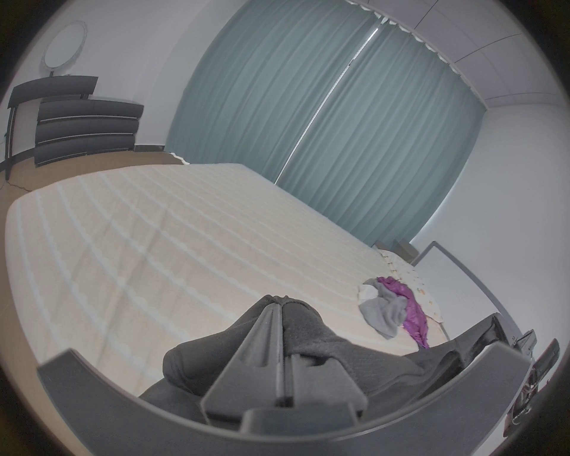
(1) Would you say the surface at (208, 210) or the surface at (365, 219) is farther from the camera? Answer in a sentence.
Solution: Between the surface at (208, 210) and the surface at (365, 219), the greater distance from the camera belongs to the surface at (365, 219).
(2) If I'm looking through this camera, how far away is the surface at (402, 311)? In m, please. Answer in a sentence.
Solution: From the viewpoint of this photo, the surface at (402, 311) is 0.426 m away.
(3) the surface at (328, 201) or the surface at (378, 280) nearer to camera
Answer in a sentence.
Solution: Depth-wise, of the surface at (328, 201) and the surface at (378, 280), the nearer is the surface at (378, 280).
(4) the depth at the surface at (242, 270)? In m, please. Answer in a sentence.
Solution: Seen from the camera, the surface at (242, 270) lies at a depth of 0.366 m.
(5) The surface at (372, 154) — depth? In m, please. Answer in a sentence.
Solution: The surface at (372, 154) sits 1.292 m from the camera.
